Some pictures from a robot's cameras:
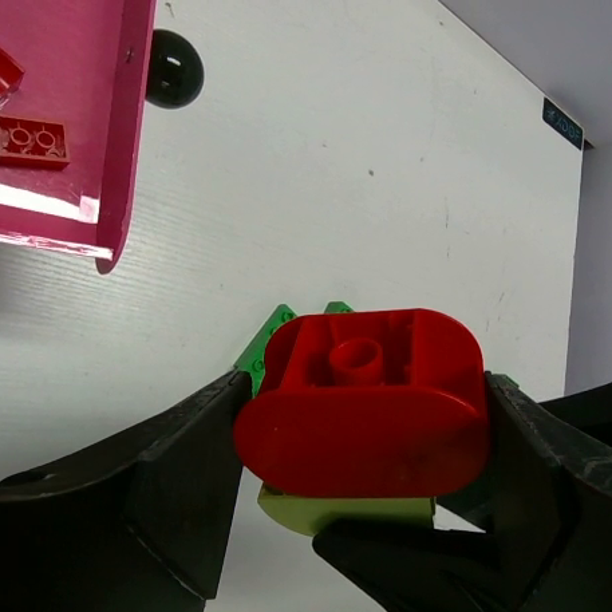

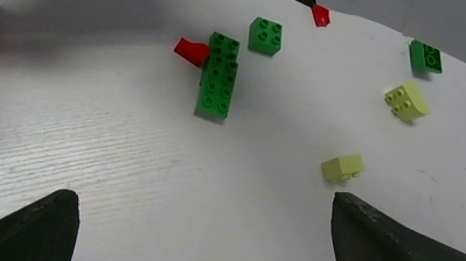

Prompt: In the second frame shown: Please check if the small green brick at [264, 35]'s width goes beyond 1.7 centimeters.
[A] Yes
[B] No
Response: [A]

